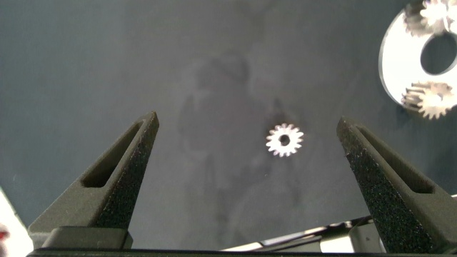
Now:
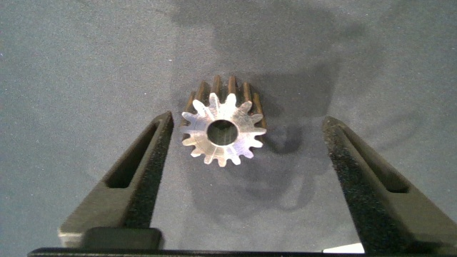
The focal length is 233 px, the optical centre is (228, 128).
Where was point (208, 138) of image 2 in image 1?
[279, 141]
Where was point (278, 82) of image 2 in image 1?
[305, 122]
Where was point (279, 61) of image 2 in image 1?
[306, 114]
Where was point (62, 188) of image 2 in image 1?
[184, 171]
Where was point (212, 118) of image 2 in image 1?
[283, 132]
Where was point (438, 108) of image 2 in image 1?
hidden
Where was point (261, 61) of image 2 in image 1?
[299, 113]
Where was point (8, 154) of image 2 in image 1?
[167, 147]
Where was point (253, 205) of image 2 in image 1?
[286, 189]
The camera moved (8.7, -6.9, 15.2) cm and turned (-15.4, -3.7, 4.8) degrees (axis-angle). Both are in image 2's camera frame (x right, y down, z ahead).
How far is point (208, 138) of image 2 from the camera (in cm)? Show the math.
In image 1: (279, 141)
Lens distortion: small
Without the rotation = (279, 141) rotated by (15.4, 3.7, -4.8) degrees = (295, 72)
Shift in x = 295 - 208 = 87 px
Pixels from centre = 295 - 228 = 67 px
Depth = (focal length · move right - pixels from centre · move ahead) / shift = (233 · 8.7 - 67 · 15.2) / 87 = (2027.1 - 1018.4) / 87 = 1008.7 / 87 = 11.6 cm
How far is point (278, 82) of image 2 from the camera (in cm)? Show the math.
In image 1: (305, 122)
Lens distortion: small
Without the rotation = (305, 122) rotated by (15.4, 3.7, -4.8) degrees = (323, 49)
Shift in x = 323 - 278 = 45 px
Pixels from centre = 323 - 228 = 95 px
Depth = (focal length · move right - pixels from centre · move ahead) / shift = (233 · 8.7 - 95 · 15.2) / 45 = (2027.1 - 1444) / 45 = 583.1 / 45 = 13.0 cm
